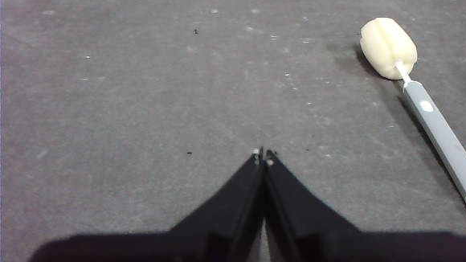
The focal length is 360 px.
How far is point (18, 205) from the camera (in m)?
0.248
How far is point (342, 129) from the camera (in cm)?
34.1
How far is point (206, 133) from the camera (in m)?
0.323
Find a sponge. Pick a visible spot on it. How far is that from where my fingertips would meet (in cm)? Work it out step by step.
Where the fingertips would meet: at (262, 162), depth ≈ 13.3 cm
Sponge: at (386, 44), depth ≈ 40.4 cm
Forward = object depth - fingertip depth = 40.4 - 13.3 = 27.1 cm
Right of the fingertips ≈ 13.7 cm
Down from the fingertips ≈ -7.6 cm
Total distance = √(forward² + right² + down²) = √(27.1² + 13.7² + (-7.6)²) = 31.3 cm
